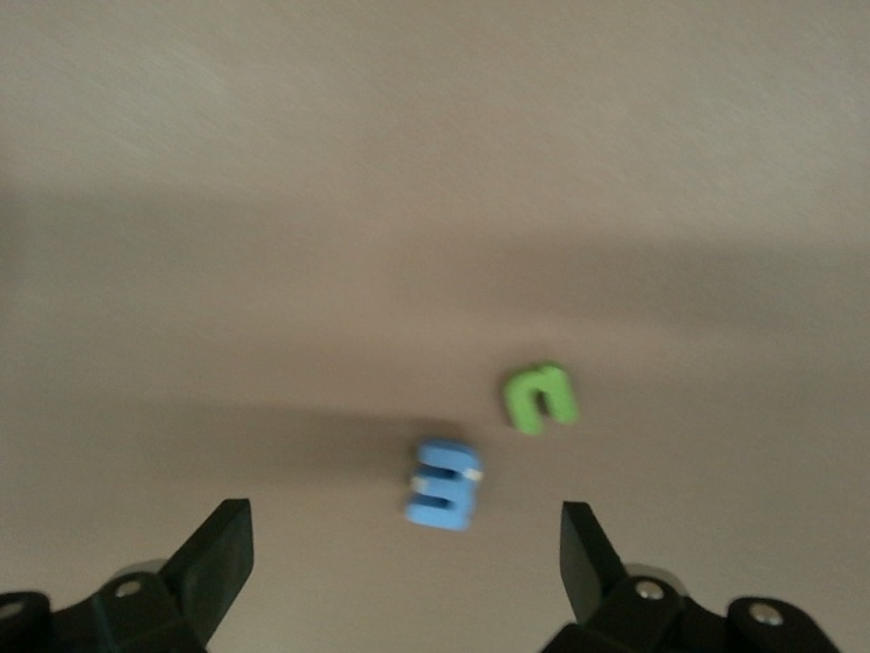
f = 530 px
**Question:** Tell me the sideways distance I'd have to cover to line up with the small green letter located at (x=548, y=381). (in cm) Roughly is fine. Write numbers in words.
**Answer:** five centimetres right

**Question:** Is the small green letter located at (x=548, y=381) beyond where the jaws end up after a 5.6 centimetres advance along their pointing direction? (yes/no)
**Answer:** no

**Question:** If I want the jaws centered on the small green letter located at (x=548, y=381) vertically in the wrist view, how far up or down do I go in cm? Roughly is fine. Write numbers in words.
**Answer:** four centimetres up

